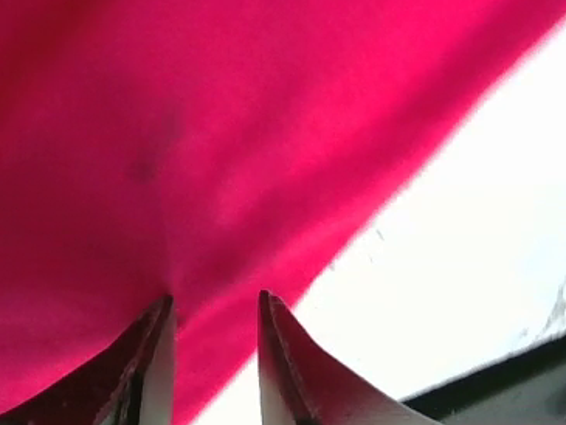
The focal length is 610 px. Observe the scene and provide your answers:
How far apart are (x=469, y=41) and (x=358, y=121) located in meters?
0.033

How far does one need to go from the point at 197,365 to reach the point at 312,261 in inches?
1.73

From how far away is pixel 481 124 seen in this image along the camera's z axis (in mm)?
182

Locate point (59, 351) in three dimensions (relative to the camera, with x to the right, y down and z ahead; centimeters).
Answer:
(-5.3, 3.3, 13.8)

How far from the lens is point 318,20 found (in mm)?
122

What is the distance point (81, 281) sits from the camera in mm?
129

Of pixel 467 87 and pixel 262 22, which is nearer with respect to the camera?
pixel 262 22

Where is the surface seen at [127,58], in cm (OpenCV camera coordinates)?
(-2.7, -2.7, 10.4)

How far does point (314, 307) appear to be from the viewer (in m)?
0.192

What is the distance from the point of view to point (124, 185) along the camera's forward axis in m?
0.119

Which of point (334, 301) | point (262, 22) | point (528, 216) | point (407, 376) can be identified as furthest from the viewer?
point (407, 376)

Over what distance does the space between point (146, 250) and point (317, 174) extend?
4.5cm

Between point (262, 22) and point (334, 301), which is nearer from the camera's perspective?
point (262, 22)

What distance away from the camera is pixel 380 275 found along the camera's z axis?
0.662 ft

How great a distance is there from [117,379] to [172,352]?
0.144 feet

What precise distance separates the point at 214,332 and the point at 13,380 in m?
0.054

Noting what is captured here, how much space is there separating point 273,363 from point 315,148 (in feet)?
0.182

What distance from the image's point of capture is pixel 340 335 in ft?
0.697

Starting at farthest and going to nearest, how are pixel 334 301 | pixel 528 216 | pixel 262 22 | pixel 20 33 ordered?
pixel 528 216
pixel 334 301
pixel 262 22
pixel 20 33

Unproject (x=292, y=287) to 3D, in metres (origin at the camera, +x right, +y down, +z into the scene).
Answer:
(0.002, 0.022, 0.174)

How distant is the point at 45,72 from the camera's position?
9.8cm

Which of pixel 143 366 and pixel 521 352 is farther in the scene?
pixel 521 352

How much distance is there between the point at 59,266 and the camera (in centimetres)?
12.2
